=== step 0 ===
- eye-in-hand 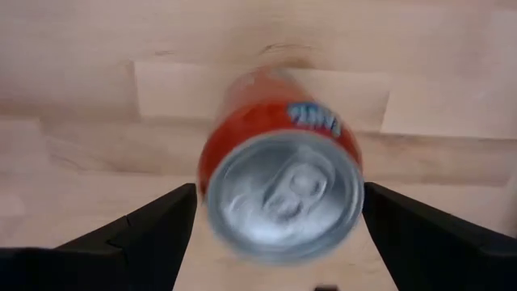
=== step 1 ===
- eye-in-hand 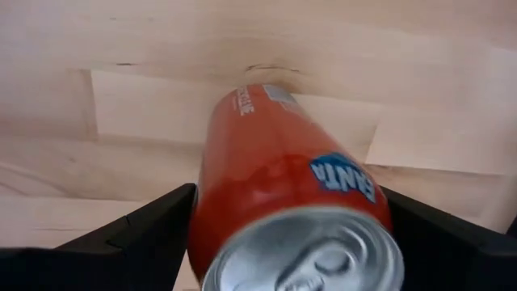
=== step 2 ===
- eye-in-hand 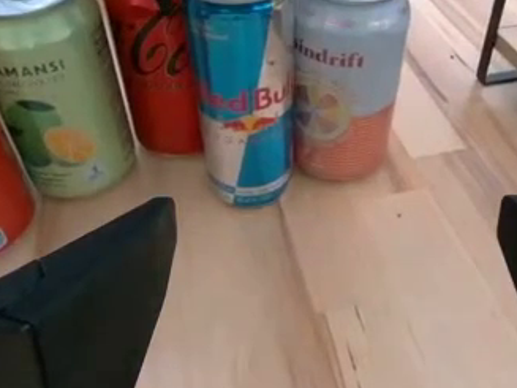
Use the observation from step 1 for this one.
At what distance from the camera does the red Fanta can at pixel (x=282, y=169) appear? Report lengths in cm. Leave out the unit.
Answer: 7.1
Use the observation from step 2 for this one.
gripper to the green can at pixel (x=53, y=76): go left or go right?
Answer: left
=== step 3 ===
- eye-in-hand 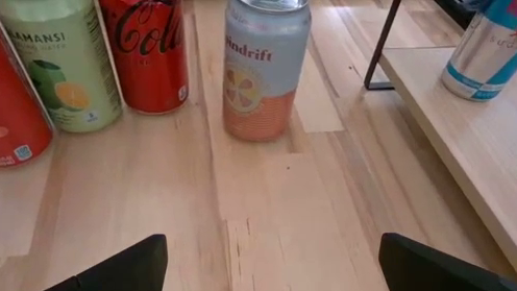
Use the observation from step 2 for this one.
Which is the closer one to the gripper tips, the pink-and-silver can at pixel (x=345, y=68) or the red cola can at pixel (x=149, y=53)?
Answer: pink-and-silver can
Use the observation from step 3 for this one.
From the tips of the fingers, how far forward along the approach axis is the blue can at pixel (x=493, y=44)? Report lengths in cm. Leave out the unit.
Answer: 20.6
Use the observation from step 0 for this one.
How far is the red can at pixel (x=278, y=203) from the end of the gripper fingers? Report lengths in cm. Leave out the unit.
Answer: 2.2
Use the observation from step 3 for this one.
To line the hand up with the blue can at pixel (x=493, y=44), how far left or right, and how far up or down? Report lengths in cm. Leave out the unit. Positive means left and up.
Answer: (-19.5, 6.9)
